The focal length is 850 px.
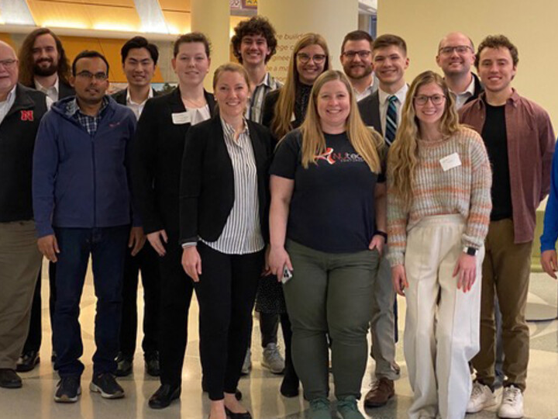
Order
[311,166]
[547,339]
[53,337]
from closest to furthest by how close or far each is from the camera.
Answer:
[311,166], [53,337], [547,339]

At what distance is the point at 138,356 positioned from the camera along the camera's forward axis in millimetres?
5130

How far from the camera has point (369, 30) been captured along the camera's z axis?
22.0 meters

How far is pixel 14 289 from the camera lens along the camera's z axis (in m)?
4.54

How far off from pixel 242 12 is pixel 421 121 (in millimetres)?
16160

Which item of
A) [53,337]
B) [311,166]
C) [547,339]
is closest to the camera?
[311,166]

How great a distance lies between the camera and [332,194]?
377 centimetres

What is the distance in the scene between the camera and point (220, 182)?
3.85 m

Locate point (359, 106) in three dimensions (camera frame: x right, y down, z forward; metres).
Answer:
(0.41, -0.53, 4.35)

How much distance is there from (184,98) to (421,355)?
1.69 metres

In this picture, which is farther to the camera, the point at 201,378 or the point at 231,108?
the point at 201,378

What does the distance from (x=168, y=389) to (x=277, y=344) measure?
99cm

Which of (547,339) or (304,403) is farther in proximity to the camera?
(547,339)

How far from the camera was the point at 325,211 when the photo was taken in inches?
149

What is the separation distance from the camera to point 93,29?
52.1 ft

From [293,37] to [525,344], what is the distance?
16.3ft

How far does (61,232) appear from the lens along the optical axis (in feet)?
14.0

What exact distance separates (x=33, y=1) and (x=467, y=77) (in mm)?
12524

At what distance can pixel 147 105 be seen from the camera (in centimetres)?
417

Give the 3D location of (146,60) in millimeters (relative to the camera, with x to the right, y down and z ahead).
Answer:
(-733, -822, 4685)

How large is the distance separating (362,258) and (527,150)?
0.98 metres

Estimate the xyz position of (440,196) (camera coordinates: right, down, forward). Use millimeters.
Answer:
(720, -57, 3794)

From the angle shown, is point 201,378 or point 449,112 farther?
point 201,378
